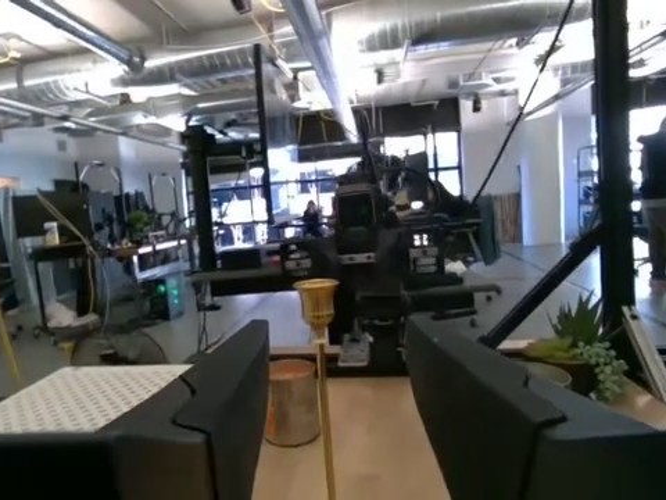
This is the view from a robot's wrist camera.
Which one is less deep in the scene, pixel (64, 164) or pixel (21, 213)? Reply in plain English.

It looks like pixel (21, 213) is nearer.

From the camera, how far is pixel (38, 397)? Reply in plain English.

Maybe 0.40 metres.

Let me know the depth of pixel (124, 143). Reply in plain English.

About 5.07 metres.

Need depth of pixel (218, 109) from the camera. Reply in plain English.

Close to 5.04 metres.

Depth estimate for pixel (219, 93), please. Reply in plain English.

5.04 metres or so.

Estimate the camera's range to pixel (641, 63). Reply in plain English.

4.84 metres, roughly.

